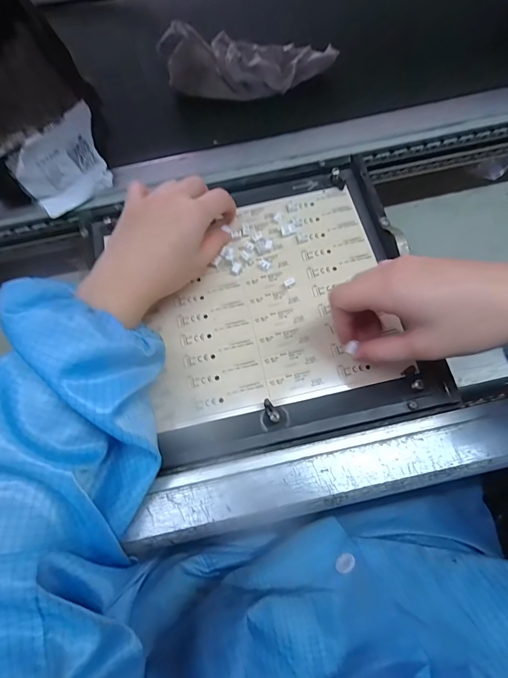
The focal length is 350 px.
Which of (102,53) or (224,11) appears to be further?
(224,11)

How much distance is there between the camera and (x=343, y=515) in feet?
1.48

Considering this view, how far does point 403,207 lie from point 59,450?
0.48 m

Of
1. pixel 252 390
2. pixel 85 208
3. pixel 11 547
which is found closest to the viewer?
pixel 11 547

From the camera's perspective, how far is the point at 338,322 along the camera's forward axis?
27.0cm

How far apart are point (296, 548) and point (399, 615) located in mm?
140

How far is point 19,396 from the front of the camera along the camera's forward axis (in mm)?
225

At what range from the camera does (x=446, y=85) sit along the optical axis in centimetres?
49.6

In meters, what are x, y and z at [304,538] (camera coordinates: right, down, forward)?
(0.060, 0.234, 0.417)

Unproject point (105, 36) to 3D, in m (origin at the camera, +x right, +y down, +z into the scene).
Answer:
(-0.184, -0.376, 0.441)

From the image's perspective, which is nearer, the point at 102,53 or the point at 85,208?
the point at 85,208

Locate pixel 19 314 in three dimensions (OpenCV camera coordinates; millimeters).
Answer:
(-145, -15, 220)

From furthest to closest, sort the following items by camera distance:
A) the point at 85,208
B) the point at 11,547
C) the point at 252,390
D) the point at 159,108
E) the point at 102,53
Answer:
the point at 159,108
the point at 102,53
the point at 85,208
the point at 252,390
the point at 11,547

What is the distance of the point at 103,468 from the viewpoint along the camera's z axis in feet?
0.89

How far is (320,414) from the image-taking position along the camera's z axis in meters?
0.30

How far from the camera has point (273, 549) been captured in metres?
0.41

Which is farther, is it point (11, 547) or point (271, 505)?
point (271, 505)

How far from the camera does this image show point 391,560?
0.33 m

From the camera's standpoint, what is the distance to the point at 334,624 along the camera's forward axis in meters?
0.28

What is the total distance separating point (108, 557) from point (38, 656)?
60 mm

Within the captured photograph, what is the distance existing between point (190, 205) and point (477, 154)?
1.171ft

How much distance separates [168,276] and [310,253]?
147 millimetres

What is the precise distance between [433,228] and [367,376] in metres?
0.27
